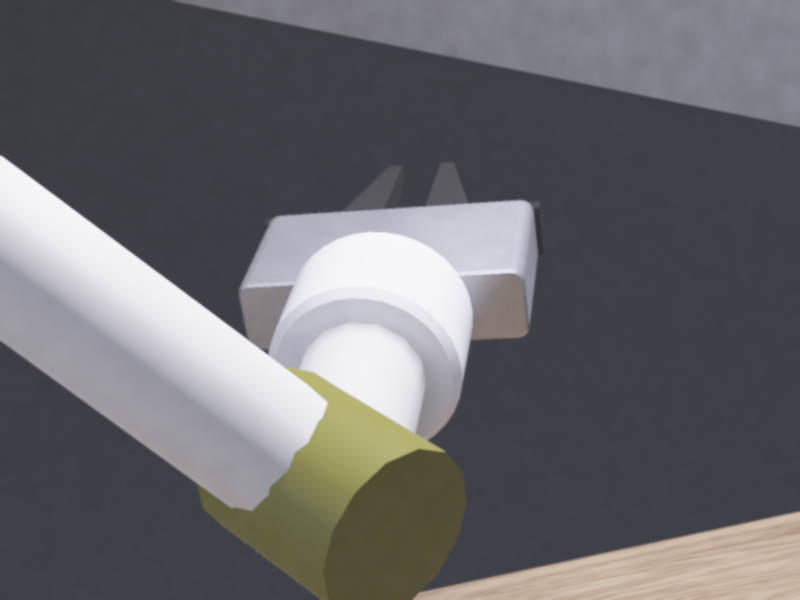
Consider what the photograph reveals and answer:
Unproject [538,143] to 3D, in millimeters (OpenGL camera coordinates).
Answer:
(298, 336, -3398)

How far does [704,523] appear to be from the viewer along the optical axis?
2.095m

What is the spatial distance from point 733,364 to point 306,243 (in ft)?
6.463

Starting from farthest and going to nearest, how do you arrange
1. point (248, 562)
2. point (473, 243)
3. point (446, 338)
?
point (248, 562) → point (473, 243) → point (446, 338)

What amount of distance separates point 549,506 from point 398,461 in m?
1.669

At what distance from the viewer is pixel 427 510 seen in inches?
19.15

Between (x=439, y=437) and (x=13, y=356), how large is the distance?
0.665 meters

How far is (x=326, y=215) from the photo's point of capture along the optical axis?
65.7cm

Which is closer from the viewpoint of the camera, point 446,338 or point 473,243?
point 446,338

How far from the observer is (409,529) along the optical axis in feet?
1.587

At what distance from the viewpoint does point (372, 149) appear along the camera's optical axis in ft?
10.828

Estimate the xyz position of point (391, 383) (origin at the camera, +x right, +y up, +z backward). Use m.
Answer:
(-0.003, -0.028, -0.525)

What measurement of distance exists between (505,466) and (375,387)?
66.70 inches

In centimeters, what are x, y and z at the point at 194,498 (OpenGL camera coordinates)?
(-26.9, -26.0, -207.3)

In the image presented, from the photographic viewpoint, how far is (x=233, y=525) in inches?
19.61

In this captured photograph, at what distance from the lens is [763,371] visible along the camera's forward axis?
250.1 centimetres

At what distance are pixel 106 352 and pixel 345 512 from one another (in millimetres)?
85

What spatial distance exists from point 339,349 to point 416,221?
117 mm

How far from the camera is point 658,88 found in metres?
3.725

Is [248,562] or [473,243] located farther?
[248,562]

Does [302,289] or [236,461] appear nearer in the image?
[236,461]

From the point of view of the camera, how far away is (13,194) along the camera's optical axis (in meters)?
0.467

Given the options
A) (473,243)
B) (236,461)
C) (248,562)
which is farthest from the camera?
(248,562)
